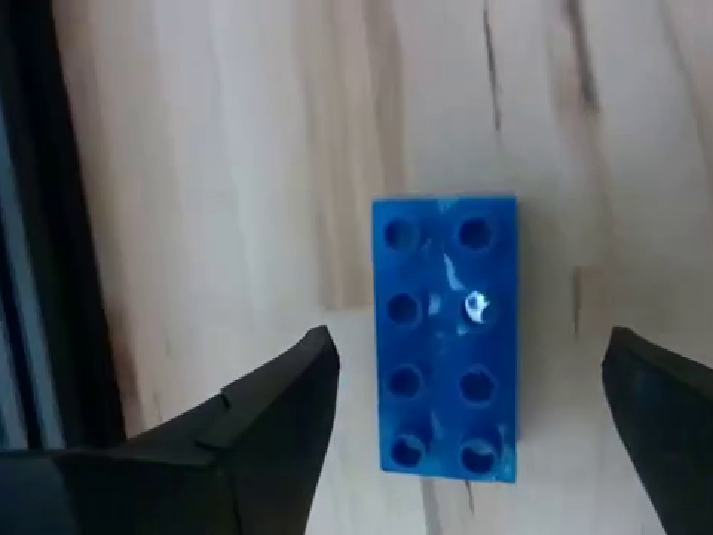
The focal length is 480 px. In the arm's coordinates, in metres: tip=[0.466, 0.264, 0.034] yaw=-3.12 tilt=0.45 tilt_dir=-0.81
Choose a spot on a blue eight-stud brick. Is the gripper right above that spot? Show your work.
Blue eight-stud brick: at (446, 336)
Where the gripper would land: (469, 355)
Offset right in the image ≈ -0.005 m
Offset up in the image ≈ 0.005 m
Image right, in the arm's axes = (cos(yaw), sin(yaw)) = (cos(-3.12), sin(-3.12)) = (-1.000, -0.022)
Image up, in the arm's axes = (-sin(yaw), cos(yaw)) = (0.022, -1.000)
Move = offset right × image right + offset up × image up = -0.005 × (-1.000, -0.022) + 0.005 × (0.022, -1.000) = (0.005, -0.005) m
New position = tip + move = (0.466, 0.264) + (0.005, -0.005) = (0.471, 0.259) m
Length of the move = √(0.005² + (-0.005)²) = 0.007 m
Lined up (within 0.02 m)? 0.007 < 0.02, so yes
